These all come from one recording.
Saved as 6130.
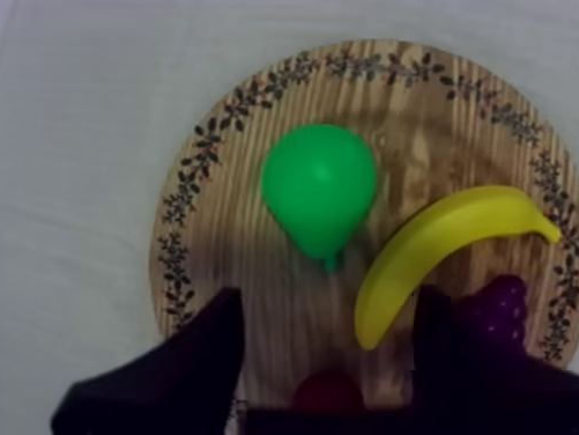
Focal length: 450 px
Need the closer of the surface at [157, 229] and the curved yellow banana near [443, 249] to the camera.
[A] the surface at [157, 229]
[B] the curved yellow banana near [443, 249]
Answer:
B
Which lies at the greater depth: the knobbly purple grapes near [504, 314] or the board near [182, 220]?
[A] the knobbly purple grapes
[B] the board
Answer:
B
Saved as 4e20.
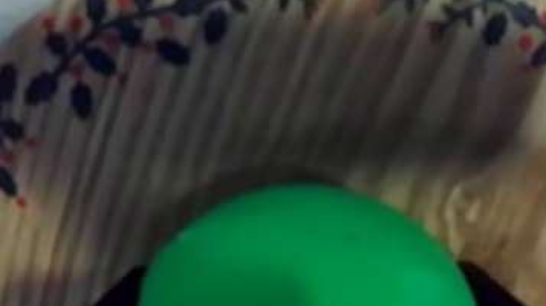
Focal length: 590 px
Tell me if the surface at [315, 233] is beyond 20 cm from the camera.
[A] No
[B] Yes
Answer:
A
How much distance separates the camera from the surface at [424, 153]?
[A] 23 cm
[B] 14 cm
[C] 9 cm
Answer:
B
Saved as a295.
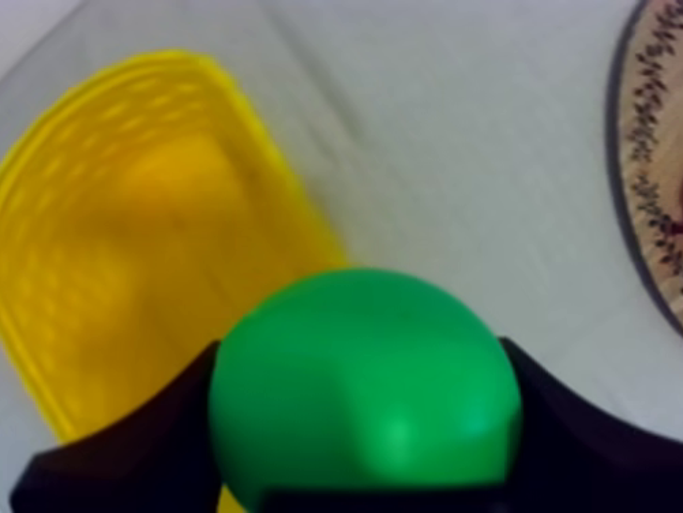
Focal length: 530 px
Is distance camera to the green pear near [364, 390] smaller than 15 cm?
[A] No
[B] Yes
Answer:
B
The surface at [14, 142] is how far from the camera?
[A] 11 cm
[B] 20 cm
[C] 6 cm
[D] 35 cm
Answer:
D
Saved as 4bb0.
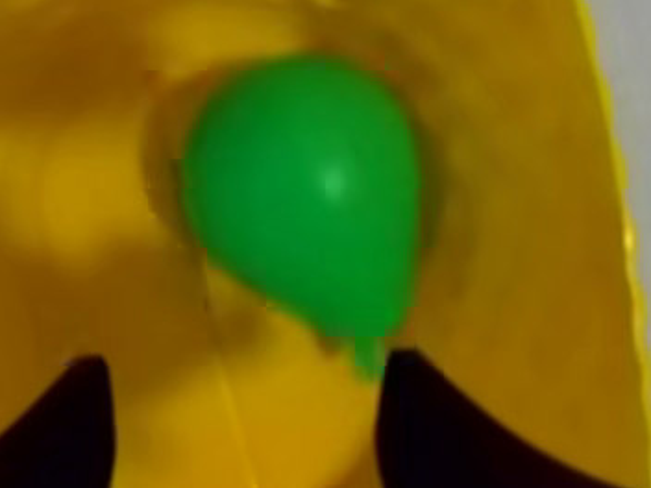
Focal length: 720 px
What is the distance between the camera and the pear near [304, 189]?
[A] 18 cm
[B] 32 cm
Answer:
A
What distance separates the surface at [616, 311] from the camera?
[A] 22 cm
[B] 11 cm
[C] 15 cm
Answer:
C
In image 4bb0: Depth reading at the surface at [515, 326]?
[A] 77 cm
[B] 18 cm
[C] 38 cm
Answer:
B
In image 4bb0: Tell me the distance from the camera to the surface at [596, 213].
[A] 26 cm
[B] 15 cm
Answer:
B
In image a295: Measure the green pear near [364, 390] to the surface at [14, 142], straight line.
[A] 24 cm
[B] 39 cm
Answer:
B
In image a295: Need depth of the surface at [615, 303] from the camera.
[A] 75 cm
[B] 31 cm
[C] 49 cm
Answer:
B
